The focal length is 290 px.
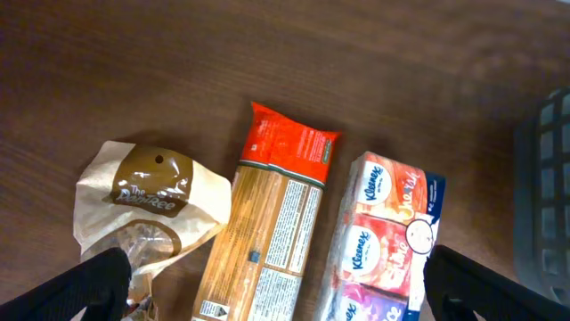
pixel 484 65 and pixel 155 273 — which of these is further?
pixel 484 65

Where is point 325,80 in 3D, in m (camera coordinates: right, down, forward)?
(0.045, -0.092, 0.329)

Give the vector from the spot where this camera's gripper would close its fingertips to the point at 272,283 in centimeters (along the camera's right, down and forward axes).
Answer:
(-1.0, 6.8, 14.5)

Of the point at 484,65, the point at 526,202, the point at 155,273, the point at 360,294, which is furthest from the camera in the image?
the point at 484,65

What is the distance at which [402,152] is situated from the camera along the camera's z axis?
1.027 ft

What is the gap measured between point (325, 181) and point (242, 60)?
16.9cm

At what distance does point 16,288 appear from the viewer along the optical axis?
0.838 ft

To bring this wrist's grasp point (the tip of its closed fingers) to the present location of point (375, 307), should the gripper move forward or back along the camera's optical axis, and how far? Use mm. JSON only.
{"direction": "forward", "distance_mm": 119}

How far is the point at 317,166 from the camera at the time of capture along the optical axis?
26.6 centimetres

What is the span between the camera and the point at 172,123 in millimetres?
304

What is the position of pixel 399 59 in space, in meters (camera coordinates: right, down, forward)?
(0.135, -0.122, 0.343)

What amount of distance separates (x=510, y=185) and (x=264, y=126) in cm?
27.5

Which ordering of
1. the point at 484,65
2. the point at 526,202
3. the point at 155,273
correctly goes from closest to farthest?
the point at 155,273, the point at 526,202, the point at 484,65

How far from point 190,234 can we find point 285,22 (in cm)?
26.3

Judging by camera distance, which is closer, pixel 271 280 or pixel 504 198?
pixel 271 280

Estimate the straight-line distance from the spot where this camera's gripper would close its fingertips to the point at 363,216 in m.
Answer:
0.152

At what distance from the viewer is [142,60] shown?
1.054ft

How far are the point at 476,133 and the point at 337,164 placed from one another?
16.6 centimetres

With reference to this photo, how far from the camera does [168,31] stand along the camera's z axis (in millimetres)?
333

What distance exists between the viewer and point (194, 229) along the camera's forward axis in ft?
0.801

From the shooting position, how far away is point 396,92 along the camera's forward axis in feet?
1.088

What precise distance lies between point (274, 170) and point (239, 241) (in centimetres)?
6.8

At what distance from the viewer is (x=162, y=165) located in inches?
10.20

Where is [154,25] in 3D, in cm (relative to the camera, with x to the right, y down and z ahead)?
(-15.3, -15.8, 33.4)

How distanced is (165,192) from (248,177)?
0.076 m

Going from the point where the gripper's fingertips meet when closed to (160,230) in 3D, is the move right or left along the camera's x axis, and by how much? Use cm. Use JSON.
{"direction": "left", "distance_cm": 9.9}

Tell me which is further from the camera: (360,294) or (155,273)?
(155,273)
